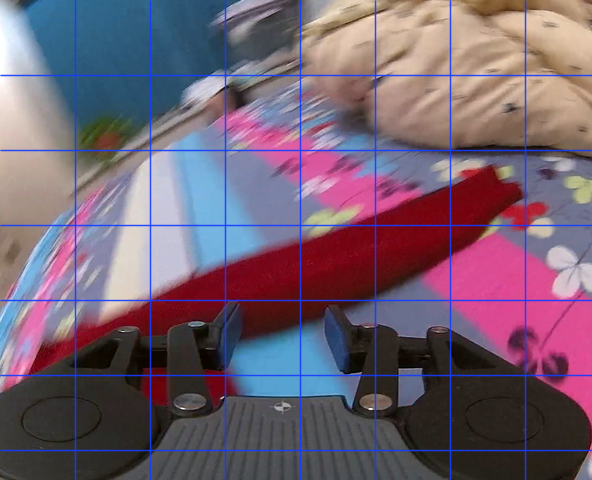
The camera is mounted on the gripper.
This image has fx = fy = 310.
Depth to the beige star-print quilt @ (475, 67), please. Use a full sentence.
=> The photo places the beige star-print quilt @ (475, 67) at a depth of 36.7 cm.
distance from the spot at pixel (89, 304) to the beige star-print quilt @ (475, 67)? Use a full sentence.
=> The direct distance between the spot at pixel (89, 304) and the beige star-print quilt @ (475, 67) works out to 77.5 cm.
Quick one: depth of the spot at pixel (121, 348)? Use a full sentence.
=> The spot at pixel (121, 348) sits 7.5 cm from the camera.
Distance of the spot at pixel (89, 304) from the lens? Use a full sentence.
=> The distance between the lens and the spot at pixel (89, 304) is 49.4 cm.
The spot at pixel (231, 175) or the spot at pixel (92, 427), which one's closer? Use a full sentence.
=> In this photo, of the spot at pixel (92, 427) and the spot at pixel (231, 175), the one closer to the camera is the spot at pixel (92, 427).
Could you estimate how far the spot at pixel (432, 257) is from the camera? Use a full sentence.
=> The camera sees the spot at pixel (432, 257) at a depth of 29.9 cm.
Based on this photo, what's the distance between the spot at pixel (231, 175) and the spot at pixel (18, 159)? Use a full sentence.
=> The estimated distance from the spot at pixel (18, 159) to the spot at pixel (231, 175) is 171.9 cm.
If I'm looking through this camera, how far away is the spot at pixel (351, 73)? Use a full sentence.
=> The camera sees the spot at pixel (351, 73) at a depth of 52.6 cm.
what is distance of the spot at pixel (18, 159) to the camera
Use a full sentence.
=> The spot at pixel (18, 159) sits 134.4 cm from the camera.
